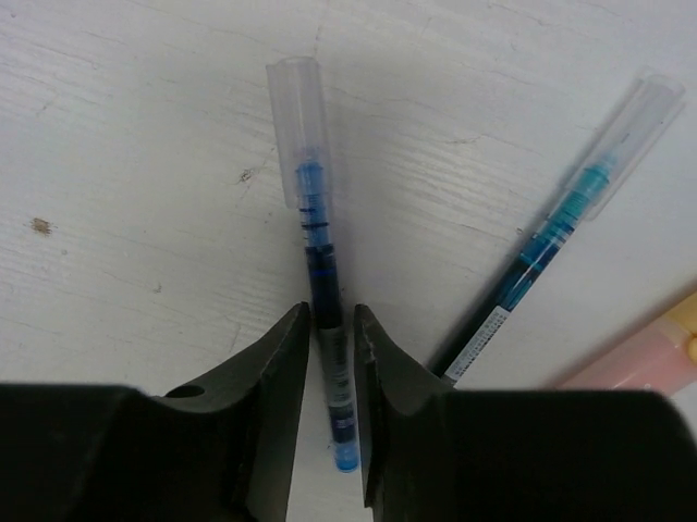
Q: Please report the distance between the lens and the spot at pixel column 241, row 178. (in millimetres) Format: JSON
A: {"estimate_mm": 140}
Q: camera to the spot at pixel column 451, row 51 longer than camera to the spot at pixel column 624, row 321? Format: JSON
A: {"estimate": false}
Q: Can you tell if the spot at pixel column 256, row 353 is more than 200 mm away from the camera? Format: JSON
A: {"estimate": false}
Q: Does the spot at pixel column 123, row 57 fall at a range of less than 300 mm from the camera? Format: JSON
A: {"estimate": true}
Q: How far are the spot at pixel column 624, row 321 and the spot at pixel column 241, row 178 from each other? (in millimetres) Format: JSON
A: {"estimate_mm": 142}
Q: please estimate depth for the spot at pixel column 50, row 111
(in millimetres) Format: JSON
A: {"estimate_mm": 135}
